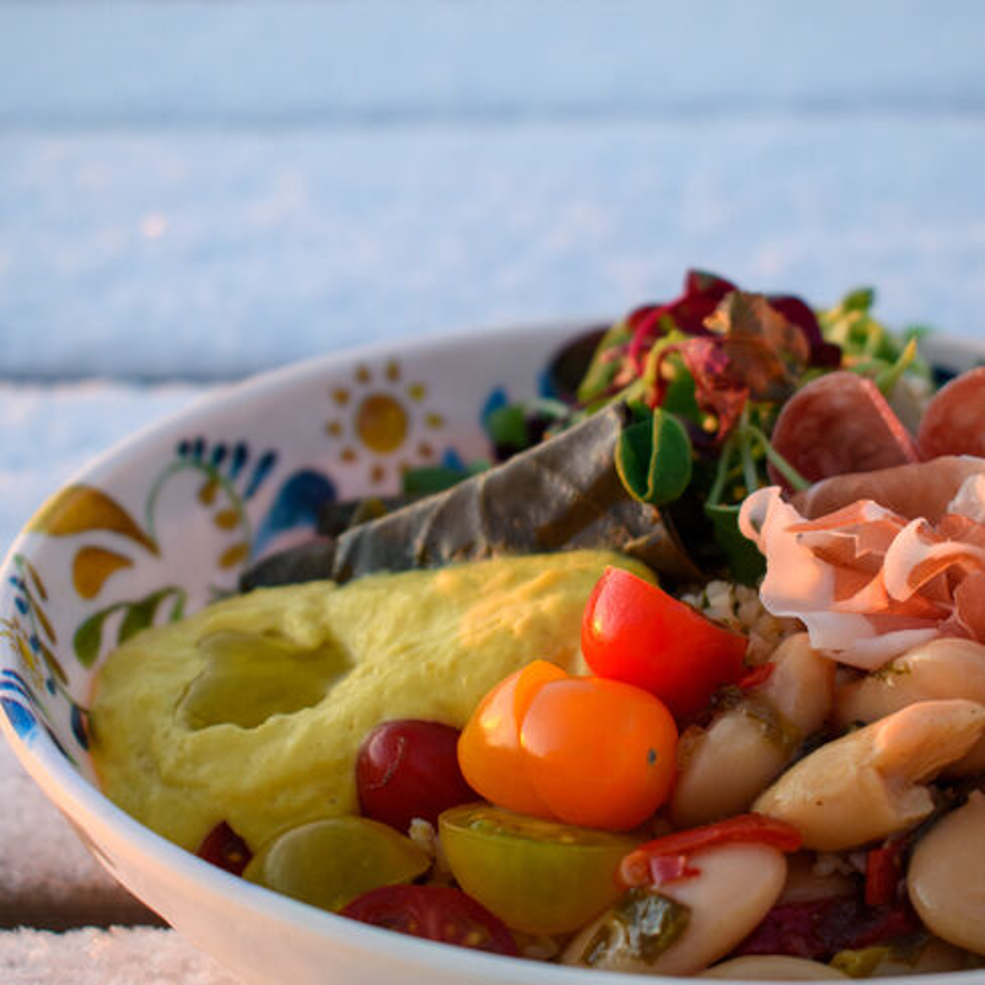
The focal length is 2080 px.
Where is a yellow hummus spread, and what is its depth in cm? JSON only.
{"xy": [317, 685], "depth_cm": 32.3}
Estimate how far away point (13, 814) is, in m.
0.341
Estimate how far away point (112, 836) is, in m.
0.264
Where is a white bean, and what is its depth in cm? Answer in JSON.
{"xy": [709, 913], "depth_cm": 25.7}
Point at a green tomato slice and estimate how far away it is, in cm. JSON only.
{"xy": [533, 866], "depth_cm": 26.9}
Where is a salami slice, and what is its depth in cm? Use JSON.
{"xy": [840, 428], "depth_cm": 33.8}
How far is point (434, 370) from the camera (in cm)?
42.0
